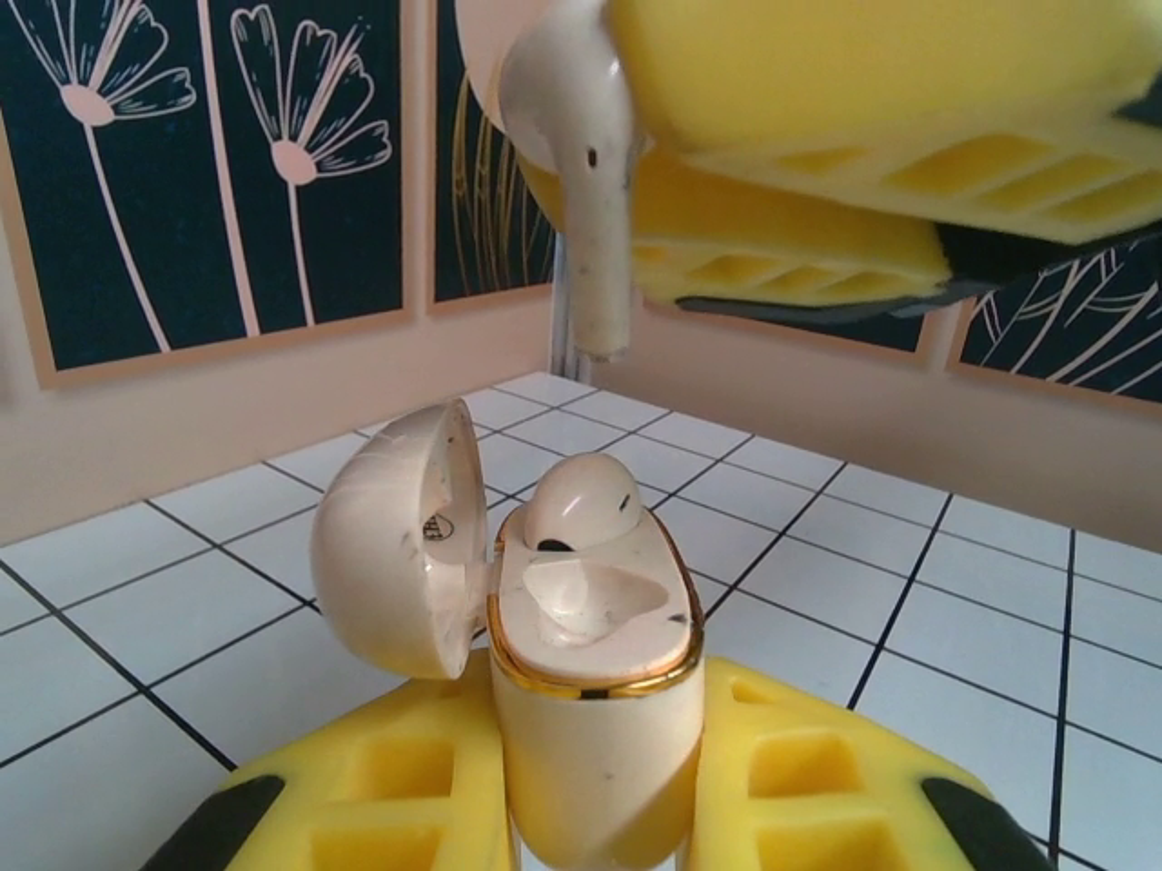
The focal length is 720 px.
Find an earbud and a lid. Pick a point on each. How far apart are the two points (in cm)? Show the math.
Earbud: at (587, 503), depth ≈ 8.3 cm
Lid: at (396, 536), depth ≈ 6.5 cm
Offset across the image ≈ 1.8 cm
Depth offset = 8.3 - 6.5 = 1.8 cm
Straight-line distance = sqrt(offset across the image^2 + depth offset^2) = sqrt(1.8^2 + 1.8^2) = 2.5 cm
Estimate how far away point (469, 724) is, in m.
0.071
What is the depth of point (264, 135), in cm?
54.6
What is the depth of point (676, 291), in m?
0.095
